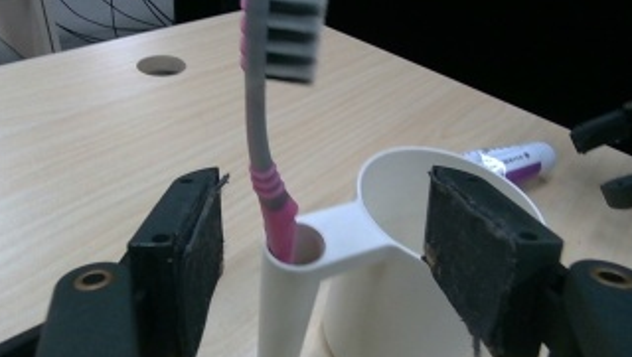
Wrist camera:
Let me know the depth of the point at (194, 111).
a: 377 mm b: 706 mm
a
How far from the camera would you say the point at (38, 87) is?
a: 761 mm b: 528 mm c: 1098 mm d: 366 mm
d
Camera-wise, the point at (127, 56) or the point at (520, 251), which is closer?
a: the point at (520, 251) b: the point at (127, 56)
a
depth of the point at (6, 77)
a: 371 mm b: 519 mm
a
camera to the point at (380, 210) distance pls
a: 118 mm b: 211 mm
b
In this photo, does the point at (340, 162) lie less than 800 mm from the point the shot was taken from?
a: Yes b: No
a
